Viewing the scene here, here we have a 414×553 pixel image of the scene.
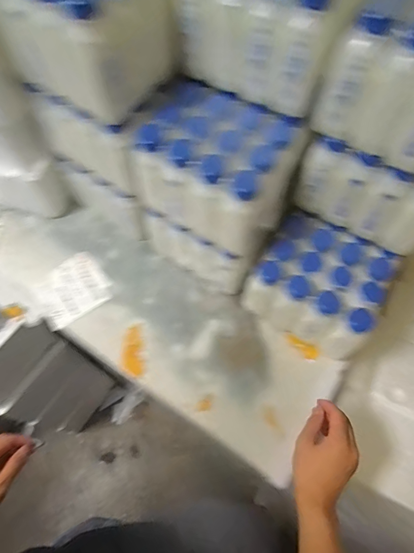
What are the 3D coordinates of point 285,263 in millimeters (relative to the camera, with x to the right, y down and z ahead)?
(126, -21, 595)

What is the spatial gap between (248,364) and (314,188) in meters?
0.324

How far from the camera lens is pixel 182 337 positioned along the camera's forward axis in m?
0.695

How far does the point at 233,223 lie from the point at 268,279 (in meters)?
0.122

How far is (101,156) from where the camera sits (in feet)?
2.017

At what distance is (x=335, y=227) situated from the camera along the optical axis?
0.624 m

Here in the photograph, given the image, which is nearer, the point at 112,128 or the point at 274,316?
the point at 112,128

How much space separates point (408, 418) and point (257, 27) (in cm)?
66.6

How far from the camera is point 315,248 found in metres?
0.608

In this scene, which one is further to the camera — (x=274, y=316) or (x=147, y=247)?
(x=147, y=247)

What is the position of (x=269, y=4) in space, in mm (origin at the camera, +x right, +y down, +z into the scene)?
(71, -308, 424)

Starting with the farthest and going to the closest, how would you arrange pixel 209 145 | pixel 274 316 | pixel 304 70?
pixel 274 316
pixel 209 145
pixel 304 70

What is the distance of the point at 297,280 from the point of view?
587mm

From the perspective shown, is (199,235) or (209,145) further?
(199,235)

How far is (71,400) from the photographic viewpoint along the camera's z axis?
1.193 m

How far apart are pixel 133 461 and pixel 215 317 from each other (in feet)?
2.781

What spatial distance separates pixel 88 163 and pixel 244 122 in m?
0.300

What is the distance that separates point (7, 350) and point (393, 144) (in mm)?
817

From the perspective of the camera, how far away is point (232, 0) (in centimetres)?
43.5

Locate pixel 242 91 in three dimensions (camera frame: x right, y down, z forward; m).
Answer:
(0.050, -0.259, 0.524)

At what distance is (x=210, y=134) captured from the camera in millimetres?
511

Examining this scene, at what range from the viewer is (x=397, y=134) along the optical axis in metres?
0.450

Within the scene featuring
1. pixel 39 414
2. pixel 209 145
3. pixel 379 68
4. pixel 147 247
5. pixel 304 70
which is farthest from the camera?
pixel 39 414
